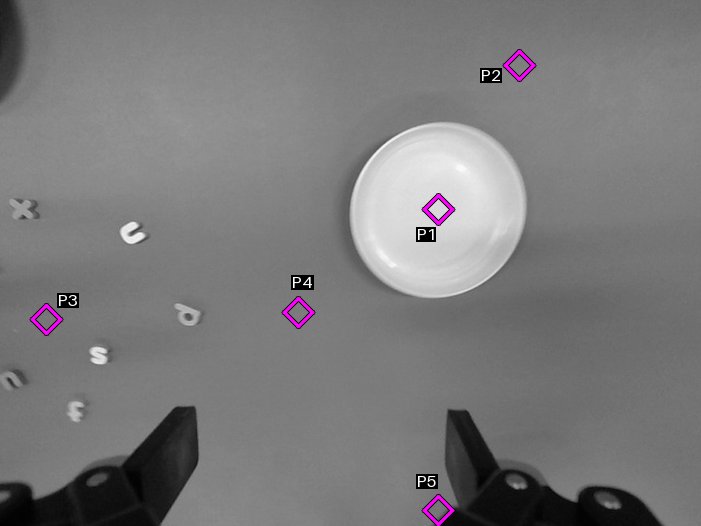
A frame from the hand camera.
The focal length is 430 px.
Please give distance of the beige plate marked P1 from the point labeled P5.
432 mm
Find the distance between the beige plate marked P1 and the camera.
499 mm
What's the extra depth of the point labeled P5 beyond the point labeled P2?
138 mm
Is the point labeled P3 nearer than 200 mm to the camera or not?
no
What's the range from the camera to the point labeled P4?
535 mm
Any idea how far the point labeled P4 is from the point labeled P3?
324 mm
